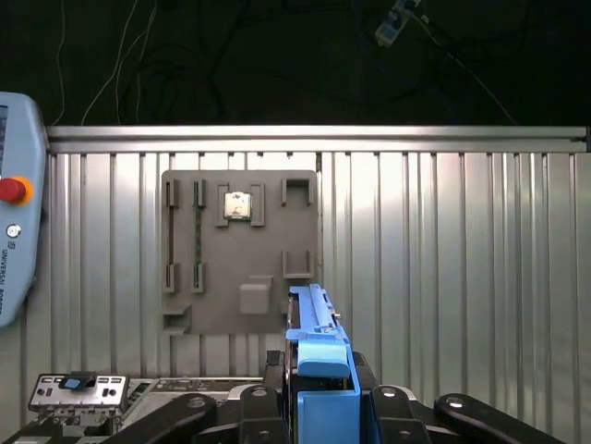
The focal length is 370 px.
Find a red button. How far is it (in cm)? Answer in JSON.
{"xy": [12, 191], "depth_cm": 42.8}
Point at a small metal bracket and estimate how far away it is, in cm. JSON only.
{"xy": [79, 390], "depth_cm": 35.3}
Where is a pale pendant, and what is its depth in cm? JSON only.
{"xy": [14, 241], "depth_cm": 44.6}
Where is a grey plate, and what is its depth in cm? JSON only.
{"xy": [241, 249], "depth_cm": 48.0}
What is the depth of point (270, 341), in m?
0.488
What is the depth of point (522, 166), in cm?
50.3
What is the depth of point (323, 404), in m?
0.120
